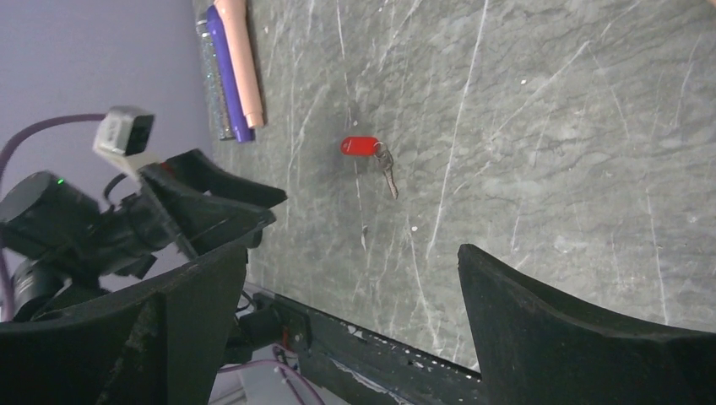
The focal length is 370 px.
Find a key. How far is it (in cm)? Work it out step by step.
Position in the image: (383, 156)
Endpoints: (378, 142), (397, 196)
Apparent size = sqrt((397 - 378)**2 + (196 - 142)**2) = 57 px
True size ~ 6.2 cm
Distance from the camera = focal length * true size / apparent size = 370 * 6.2 / 57 = 40.2 cm
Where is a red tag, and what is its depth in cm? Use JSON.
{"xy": [356, 145], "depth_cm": 40.9}
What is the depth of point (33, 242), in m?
0.330
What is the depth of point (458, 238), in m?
0.338
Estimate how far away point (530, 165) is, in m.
0.278
